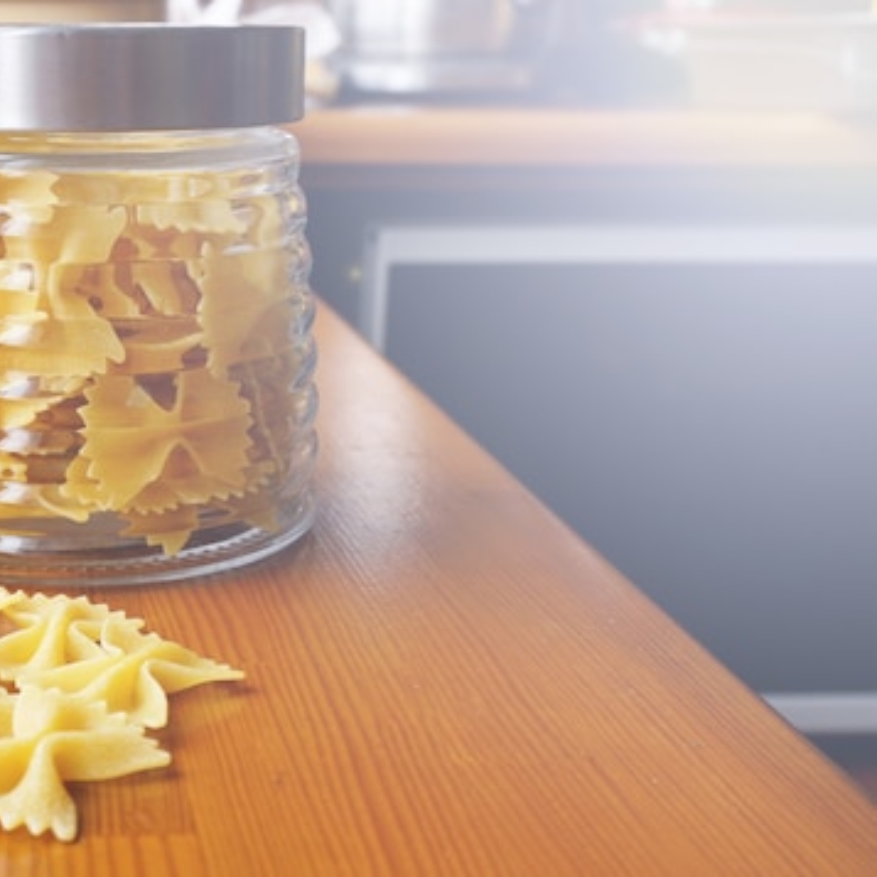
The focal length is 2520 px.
Depth to the large glass jar at x=72, y=300, please. (in millimetres)
About 522 mm.

Work out how far the silver metal lid at x=70, y=74 is from the camera's viewpoint. (in millimetres)
About 502 mm.

I'd like the distance from the camera to pixel x=183, y=192. (in millimetres)
About 529 mm.

Depth reading at pixel x=52, y=662 in millimetres?
About 494 mm.

From the camera's point of view, is pixel x=57, y=440 more than 400 mm away? Answer yes or no.
Yes.

Checking: how far is the silver metal lid at x=70, y=74 from the large glass jar at x=72, y=300 in millimetres?
About 48 mm.

What distance is pixel x=364, y=625 from the camera at in millimetres?
About 519 mm.

